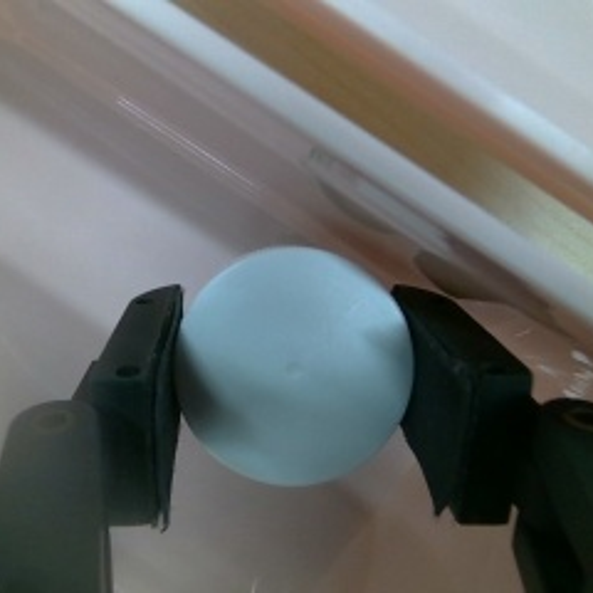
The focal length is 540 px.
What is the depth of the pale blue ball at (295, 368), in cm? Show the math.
True span ≈ 3.9 cm
Edges: (295, 248), (295, 485)
Apparent span = 485 - 248 = 237 px
Distance = focal length · true span / apparent span = 540 · 3.9 / 237 = 8.9 cm
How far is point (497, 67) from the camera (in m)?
0.17
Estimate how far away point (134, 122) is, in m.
0.17
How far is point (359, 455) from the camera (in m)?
0.09
